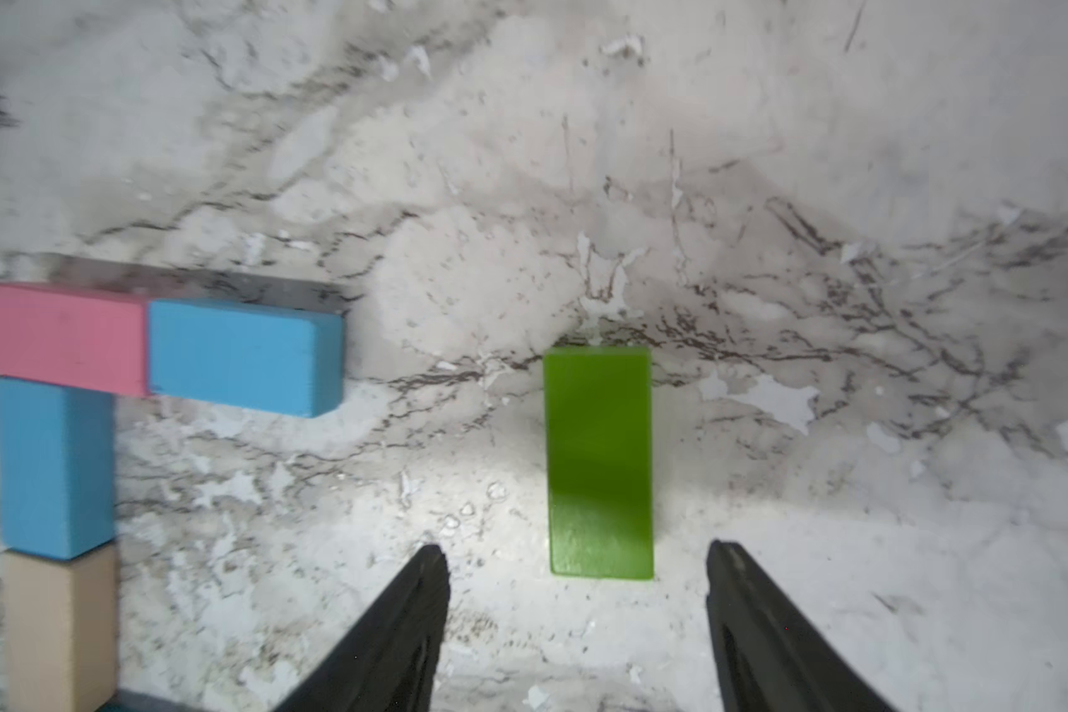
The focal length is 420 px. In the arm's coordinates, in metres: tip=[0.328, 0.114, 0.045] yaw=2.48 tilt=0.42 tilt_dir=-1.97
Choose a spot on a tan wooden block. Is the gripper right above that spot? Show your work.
Tan wooden block: pixel (70, 587)
Where the gripper would land: (580, 519)
Error right in the image ~ -0.176 m
Error up in the image ~ -0.034 m
Image right, in the arm's axes = (cos(yaw), sin(yaw)) = (cos(2.48), sin(2.48)) = (-0.789, 0.614)
Image up, in the arm's axes = (-sin(yaw), cos(yaw)) = (-0.614, -0.789)
Move = error right * image right + error up * image up = -0.176 * (-0.789, 0.614) + (-0.034) * (-0.614, -0.789) = (0.160, -0.081) m
Goal = tip + move = (0.328, 0.114) + (0.160, -0.081) = (0.488, 0.033) m
Length of the move = sqrt(0.160**2 + (-0.081)**2) = 0.179 m
Lined up (within 0.02 m)? 0.179 >= 0.02, so no
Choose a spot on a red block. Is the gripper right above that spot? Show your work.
Red block: pixel (66, 337)
Where the gripper would land: (580, 519)
Error right in the image ~ -0.165 m
Error up in the image ~ 0.045 m
Image right, in the arm's axes = (cos(yaw), sin(yaw)) = (cos(2.48), sin(2.48)) = (-0.789, 0.614)
Image up, in the arm's axes = (-sin(yaw), cos(yaw)) = (-0.614, -0.789)
Move = error right * image right + error up * image up = -0.165 * (-0.789, 0.614) + 0.045 * (-0.614, -0.789) = (0.103, -0.137) m
Goal = tip + move = (0.328, 0.114) + (0.103, -0.137) = (0.431, -0.023) m
Length of the move = sqrt(0.103**2 + (-0.137)**2) = 0.171 m
Lined up (within 0.02 m)? 0.171 >= 0.02, so no
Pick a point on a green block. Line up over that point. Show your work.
Green block: pixel (596, 379)
Where the gripper would land: (580, 519)
Error right in the image ~ 0.004 m
Error up in the image ~ 0.037 m
Image right, in the arm's axes = (cos(yaw), sin(yaw)) = (cos(2.48), sin(2.48)) = (-0.789, 0.614)
Image up, in the arm's axes = (-sin(yaw), cos(yaw)) = (-0.614, -0.789)
Move = error right * image right + error up * image up = 0.004 * (-0.789, 0.614) + 0.037 * (-0.614, -0.789) = (-0.026, -0.027) m
Goal = tip + move = (0.328, 0.114) + (-0.026, -0.027) = (0.302, 0.087) m
Length of the move = sqrt((-0.026)**2 + (-0.027)**2) = 0.037 m
Lined up already (within 0.02 m)? 0.037 >= 0.02, so no
